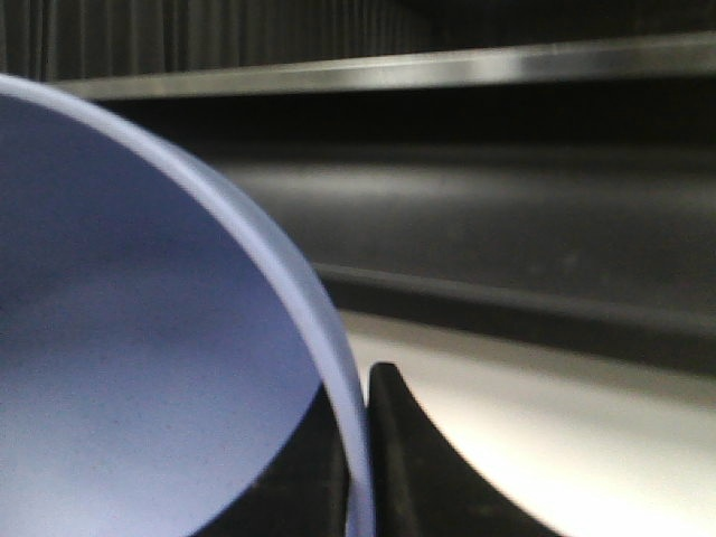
Give the 3D distance separating point [413, 129] and point [524, 253]. Use centimetres. Answer in JSON.
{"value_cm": 10.5}
Who's closer to the camera, point [351, 208] or point [698, 228]? Answer in JSON.
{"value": "point [698, 228]"}
What distance is point [30, 333] from the camera at in centimetres? Answer in JSON.
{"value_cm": 15.0}
How far off is point [478, 435] from whoever took this picture in centimetres? Answer in JSON.
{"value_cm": 35.3}
Depth reading at point [524, 253] in centimetres? Answer in JSON.
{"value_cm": 29.2}
Report the point-to-point distance between point [478, 435] and point [143, 363]. Use centimetres. Answer in JSON.
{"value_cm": 25.8}
Could you figure out which of point [143, 363] and point [413, 129] is farther away? Answer in JSON.
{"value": "point [413, 129]"}
What distance separates point [698, 228] from point [351, 208] in centimetres? Answer in JSON.
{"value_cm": 18.8}
